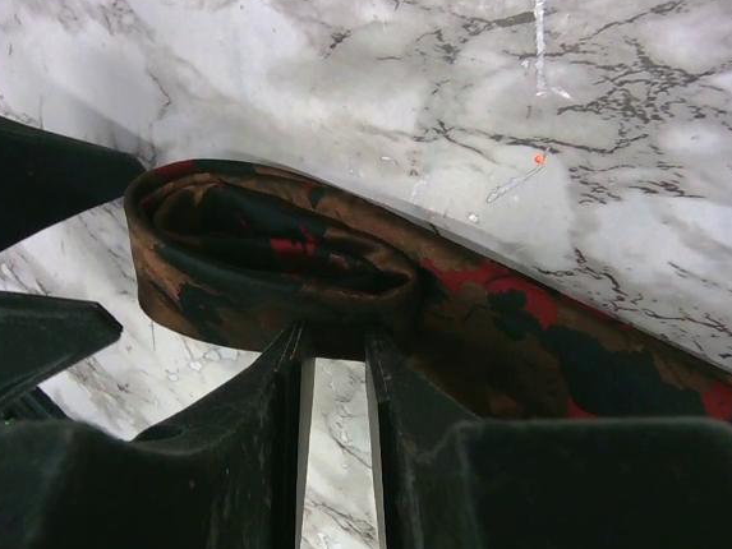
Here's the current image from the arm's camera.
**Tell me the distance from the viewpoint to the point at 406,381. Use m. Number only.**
0.097

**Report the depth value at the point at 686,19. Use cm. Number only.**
9.8

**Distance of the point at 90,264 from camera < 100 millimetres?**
no

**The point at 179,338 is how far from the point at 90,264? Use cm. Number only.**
7.6

